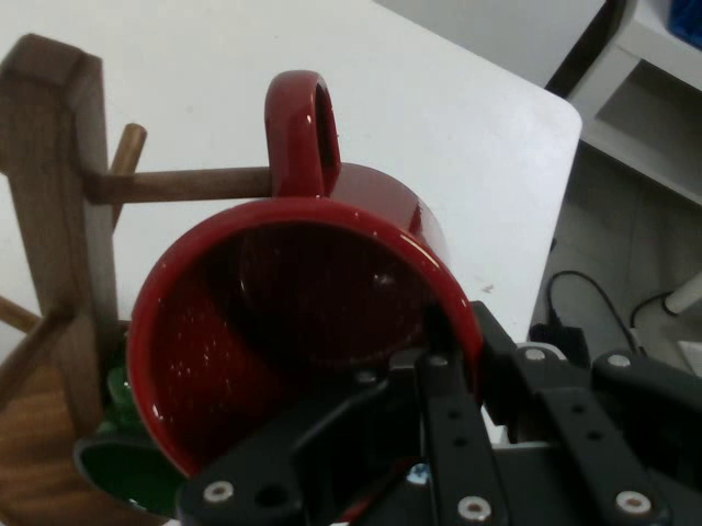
Is the red mug near (295, 328) further back in the scene than the point at (19, 300)? True or false?

false

Does the gap between the lens and the wooden peg near (181, 183) exceed 40 centimeters? True or false?

false

Locate a post with one point.

(60, 186)

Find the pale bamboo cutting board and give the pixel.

No pale bamboo cutting board in view, so I can't say.

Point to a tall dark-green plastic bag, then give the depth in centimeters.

I can't tell, because I don't see any tall dark-green plastic bag.

which is nearer, the point at (167, 167) or the point at (638, 150)

the point at (167, 167)

